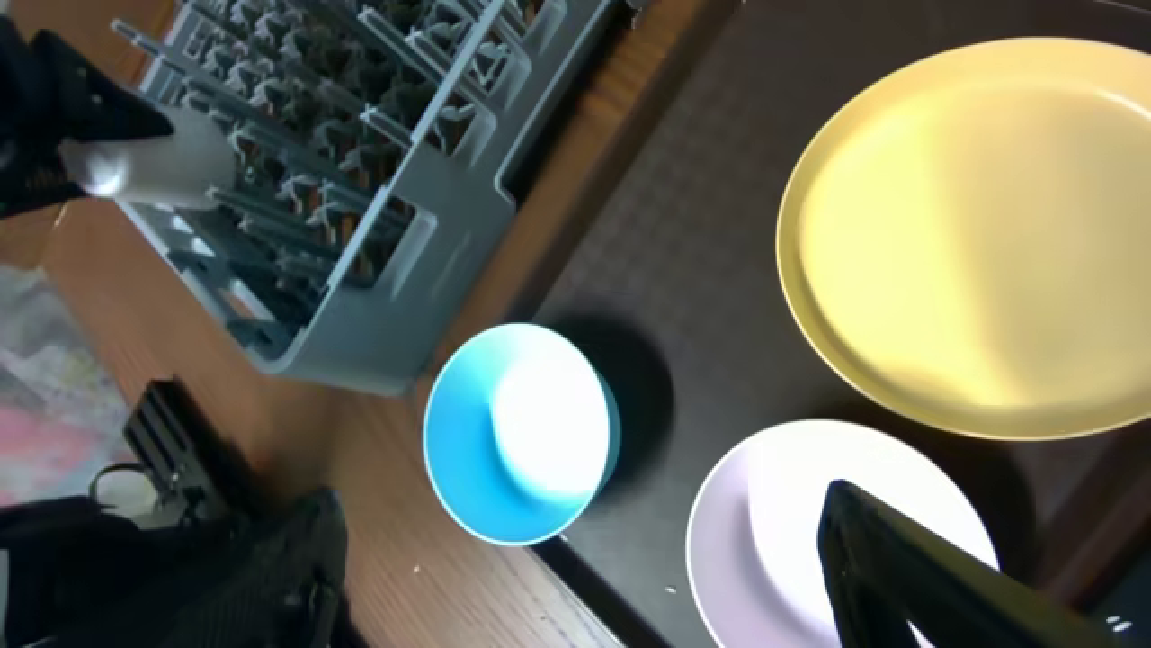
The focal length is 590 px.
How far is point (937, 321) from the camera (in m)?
0.277
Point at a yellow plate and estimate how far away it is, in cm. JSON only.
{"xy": [964, 234], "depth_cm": 27.8}
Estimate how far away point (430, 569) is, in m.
0.384
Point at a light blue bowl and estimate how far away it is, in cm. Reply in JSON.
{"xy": [522, 416], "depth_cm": 36.7}
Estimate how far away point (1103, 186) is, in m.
0.257
